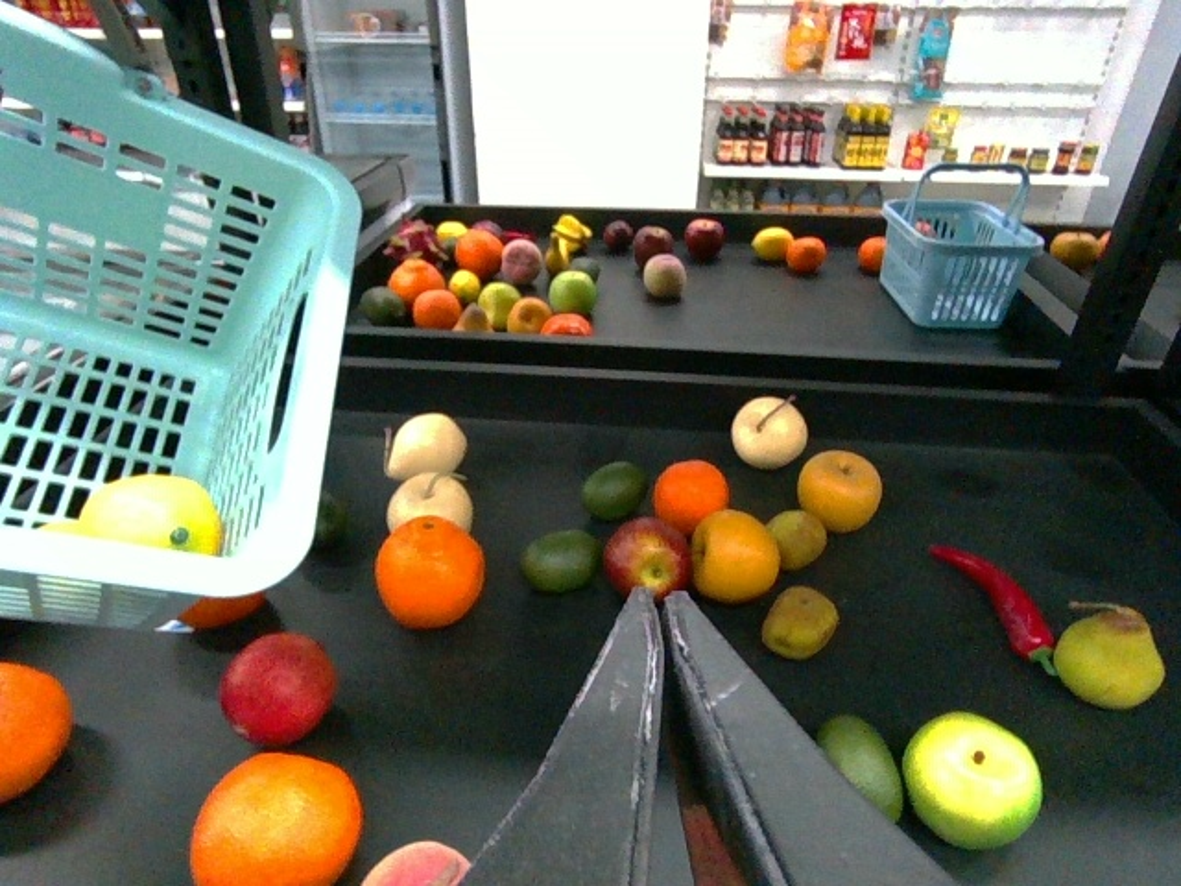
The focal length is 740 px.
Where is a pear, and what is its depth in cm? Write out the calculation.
Position in the image: (1108, 658)
Endpoints: (1071, 689), (1150, 631)
Size in pixels = sqrt((1150 - 1071)**2 + (689 - 631)**2) = 98 px
Real size ~ 7.3 cm
Depth = focal length * real size / size in pixels = 740 * 7.3 / 98 = 55.1 cm
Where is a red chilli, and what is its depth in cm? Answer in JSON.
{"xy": [995, 595], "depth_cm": 68.1}
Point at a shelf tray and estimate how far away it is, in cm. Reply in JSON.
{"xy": [919, 338], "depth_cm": 127.1}
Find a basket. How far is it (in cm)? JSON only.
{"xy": [185, 279], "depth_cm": 48.5}
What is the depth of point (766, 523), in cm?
80.4
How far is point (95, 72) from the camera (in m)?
0.391
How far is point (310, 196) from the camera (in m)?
0.455
